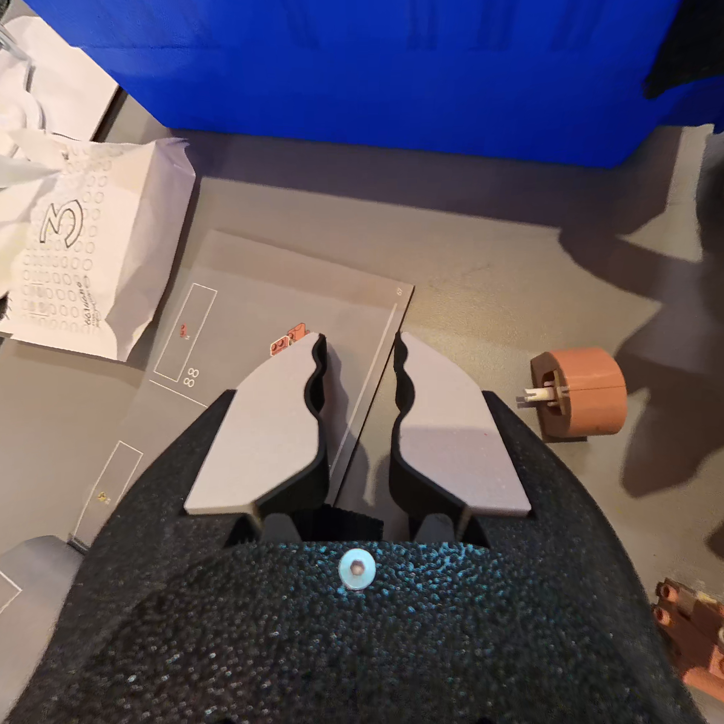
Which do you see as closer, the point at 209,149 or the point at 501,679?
the point at 501,679

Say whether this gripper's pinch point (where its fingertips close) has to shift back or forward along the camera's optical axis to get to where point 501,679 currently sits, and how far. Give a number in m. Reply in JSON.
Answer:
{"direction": "back", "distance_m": 0.104}

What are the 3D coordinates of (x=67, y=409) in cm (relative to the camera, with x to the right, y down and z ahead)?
(-17.6, 2.9, 18.2)

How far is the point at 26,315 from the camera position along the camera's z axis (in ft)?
0.60

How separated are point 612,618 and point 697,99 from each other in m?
0.15

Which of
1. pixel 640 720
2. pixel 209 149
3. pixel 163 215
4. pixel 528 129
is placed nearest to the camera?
pixel 640 720

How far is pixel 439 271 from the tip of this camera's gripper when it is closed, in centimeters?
5.2

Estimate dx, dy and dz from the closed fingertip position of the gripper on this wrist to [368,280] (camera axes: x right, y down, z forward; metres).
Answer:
(0.004, -0.030, 0.009)

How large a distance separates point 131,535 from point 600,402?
0.420ft

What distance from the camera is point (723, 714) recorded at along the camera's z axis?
10.2 cm

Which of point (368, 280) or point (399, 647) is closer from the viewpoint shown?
point (399, 647)

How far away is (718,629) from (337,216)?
21.1 centimetres

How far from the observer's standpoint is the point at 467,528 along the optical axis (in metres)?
0.06

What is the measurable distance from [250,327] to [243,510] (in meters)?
0.12

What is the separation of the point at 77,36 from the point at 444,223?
199mm

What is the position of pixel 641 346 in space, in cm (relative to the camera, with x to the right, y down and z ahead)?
(11.5, -0.6, 12.5)

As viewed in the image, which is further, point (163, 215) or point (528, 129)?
point (163, 215)

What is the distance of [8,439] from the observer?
18.7cm

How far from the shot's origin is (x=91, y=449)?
17.3 centimetres

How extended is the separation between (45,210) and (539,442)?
0.27 m

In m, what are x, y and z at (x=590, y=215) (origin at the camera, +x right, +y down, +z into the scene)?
(0.104, -0.066, 0.138)

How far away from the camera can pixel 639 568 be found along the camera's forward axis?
113 millimetres

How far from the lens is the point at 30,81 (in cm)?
23.6

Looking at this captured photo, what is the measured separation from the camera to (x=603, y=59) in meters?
0.10

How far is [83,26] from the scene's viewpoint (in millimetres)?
140

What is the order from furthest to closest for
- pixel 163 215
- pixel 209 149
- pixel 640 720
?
1. pixel 209 149
2. pixel 163 215
3. pixel 640 720

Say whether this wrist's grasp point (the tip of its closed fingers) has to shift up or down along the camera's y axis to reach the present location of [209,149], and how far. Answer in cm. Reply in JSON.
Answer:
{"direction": "up", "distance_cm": 12.4}
